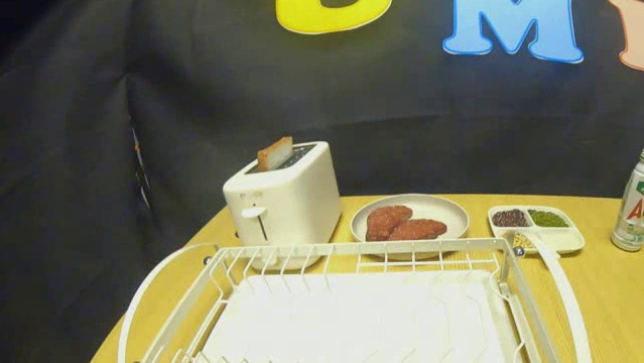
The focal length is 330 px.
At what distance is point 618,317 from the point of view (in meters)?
0.243

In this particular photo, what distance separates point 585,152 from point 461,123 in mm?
346

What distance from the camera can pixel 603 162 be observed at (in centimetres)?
65.0

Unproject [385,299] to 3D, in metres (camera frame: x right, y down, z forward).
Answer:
(0.075, 0.166, 0.376)

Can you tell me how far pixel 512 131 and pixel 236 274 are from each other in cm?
69.5

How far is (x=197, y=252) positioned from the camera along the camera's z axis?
616 mm

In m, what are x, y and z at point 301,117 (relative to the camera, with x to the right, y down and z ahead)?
(-0.057, -0.182, 0.811)

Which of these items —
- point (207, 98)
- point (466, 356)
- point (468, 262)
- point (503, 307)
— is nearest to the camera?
point (466, 356)

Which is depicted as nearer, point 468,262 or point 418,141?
point 468,262

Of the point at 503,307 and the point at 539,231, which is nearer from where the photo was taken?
the point at 503,307

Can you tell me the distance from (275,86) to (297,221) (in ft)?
1.610

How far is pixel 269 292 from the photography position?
17.24 inches

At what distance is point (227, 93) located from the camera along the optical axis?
0.831 m

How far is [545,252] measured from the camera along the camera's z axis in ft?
0.729

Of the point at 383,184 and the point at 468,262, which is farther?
the point at 383,184

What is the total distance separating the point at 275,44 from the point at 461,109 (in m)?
0.494

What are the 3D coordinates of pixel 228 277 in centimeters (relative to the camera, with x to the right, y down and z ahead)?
(-15.3, 15.8, 48.5)

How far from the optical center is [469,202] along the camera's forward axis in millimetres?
639

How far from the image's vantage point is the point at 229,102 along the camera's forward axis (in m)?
0.838

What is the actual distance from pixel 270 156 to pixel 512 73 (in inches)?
23.22

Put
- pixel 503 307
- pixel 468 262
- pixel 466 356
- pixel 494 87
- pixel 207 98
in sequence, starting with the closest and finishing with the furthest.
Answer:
pixel 466 356, pixel 503 307, pixel 468 262, pixel 494 87, pixel 207 98

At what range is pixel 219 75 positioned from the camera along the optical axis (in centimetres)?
82.2

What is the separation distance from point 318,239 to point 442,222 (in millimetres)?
214
